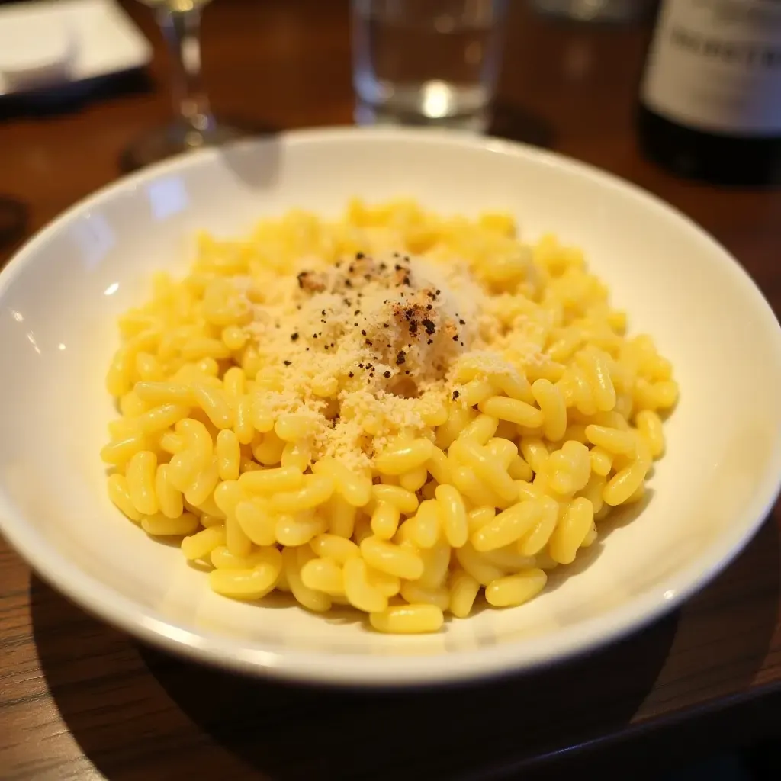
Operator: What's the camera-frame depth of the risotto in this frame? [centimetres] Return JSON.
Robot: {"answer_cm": 38.5}
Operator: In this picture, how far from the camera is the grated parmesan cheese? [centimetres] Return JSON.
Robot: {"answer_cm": 39.7}
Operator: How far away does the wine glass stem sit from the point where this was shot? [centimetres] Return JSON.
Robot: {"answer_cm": 60.9}
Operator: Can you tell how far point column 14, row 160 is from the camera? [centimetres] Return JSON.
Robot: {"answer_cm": 58.1}
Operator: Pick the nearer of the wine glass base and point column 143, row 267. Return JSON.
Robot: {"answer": "point column 143, row 267"}
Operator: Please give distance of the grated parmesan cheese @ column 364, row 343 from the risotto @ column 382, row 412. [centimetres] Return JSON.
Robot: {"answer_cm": 2.7}
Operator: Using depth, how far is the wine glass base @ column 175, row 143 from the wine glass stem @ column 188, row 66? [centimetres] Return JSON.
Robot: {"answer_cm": 4.2}
